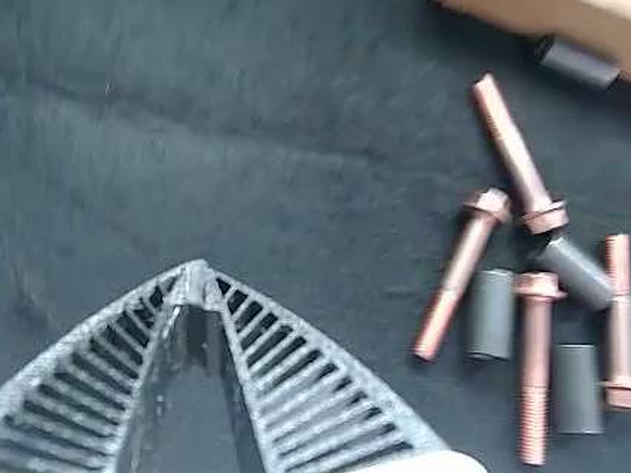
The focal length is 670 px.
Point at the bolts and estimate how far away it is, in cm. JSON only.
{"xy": [532, 366], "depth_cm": 25.4}
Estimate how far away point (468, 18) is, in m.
0.299
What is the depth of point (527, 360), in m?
0.256
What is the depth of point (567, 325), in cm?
27.0
